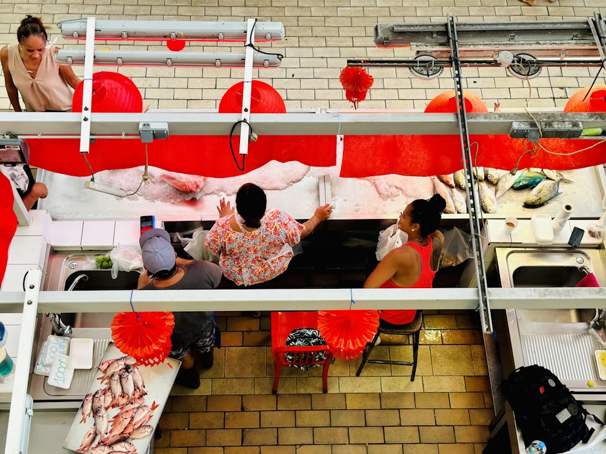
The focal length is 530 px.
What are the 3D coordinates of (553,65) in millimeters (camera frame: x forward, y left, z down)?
(3500, -1649, -1063)

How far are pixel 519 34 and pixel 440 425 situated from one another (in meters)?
3.15

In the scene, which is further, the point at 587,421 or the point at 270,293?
the point at 587,421

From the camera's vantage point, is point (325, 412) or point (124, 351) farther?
point (325, 412)

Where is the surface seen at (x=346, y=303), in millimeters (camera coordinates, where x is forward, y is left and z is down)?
(2494, -203, 359)

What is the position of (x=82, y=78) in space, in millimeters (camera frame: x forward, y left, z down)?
(5945, 2469, -1663)

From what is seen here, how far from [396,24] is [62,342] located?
3.24m

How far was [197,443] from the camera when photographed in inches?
174

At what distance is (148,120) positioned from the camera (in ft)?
9.45

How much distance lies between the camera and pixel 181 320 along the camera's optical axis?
149 inches

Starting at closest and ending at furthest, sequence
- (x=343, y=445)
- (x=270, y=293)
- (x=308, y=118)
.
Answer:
(x=270, y=293) < (x=308, y=118) < (x=343, y=445)

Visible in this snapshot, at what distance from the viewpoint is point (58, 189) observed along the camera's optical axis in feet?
14.6

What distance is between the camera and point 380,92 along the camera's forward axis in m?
6.26

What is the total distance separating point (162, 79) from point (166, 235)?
3.26 m

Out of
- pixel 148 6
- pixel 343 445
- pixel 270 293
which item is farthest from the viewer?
pixel 148 6

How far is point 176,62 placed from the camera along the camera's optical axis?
337 centimetres

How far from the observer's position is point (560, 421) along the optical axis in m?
3.49

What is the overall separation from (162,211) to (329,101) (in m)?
2.71

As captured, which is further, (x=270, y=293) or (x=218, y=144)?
(x=218, y=144)

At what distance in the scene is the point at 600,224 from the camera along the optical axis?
436cm

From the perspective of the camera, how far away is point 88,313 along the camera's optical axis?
170 inches

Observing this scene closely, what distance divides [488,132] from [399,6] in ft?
14.7

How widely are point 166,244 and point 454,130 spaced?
1943 millimetres
